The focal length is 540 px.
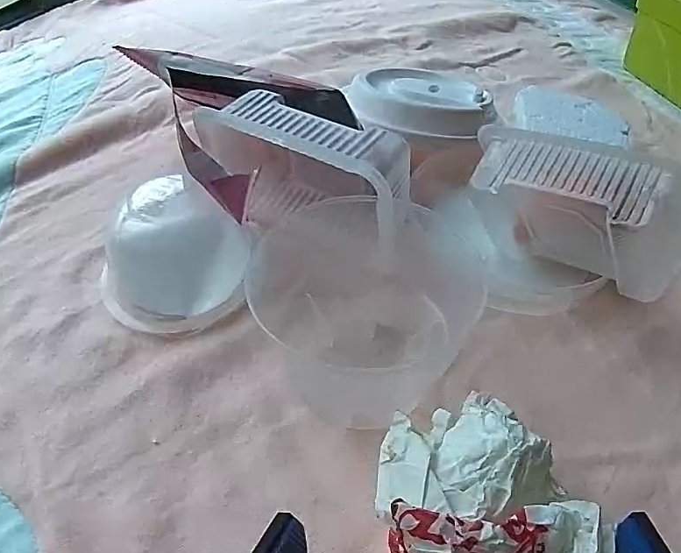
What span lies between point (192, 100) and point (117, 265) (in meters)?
0.071

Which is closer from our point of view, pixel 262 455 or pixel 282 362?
pixel 262 455

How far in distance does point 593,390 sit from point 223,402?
0.420 ft

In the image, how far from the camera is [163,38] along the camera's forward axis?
0.393 metres

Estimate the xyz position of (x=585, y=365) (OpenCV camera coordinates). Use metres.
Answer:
(0.088, 0.031, 0.180)

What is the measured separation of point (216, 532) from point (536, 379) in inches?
4.62

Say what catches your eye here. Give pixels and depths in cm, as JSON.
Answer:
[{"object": "dome lid", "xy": [170, 252], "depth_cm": 19.1}, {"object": "pink blanket", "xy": [109, 454], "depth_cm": 15.7}, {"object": "white cup lid", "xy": [420, 103], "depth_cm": 25.0}]

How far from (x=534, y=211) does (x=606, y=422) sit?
0.258 ft

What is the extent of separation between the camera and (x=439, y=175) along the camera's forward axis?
0.253 m

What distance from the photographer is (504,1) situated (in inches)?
19.67

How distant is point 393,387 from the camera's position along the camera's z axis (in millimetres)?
171

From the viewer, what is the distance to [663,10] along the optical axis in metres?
0.334

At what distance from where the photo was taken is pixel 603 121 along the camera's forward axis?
0.862ft

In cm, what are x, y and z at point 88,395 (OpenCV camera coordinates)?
(-9.0, 3.6, 17.2)

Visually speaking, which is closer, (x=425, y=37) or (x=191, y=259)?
(x=191, y=259)

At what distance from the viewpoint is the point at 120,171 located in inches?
10.36

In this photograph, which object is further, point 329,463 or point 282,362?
point 282,362

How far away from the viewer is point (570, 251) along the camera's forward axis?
0.186m
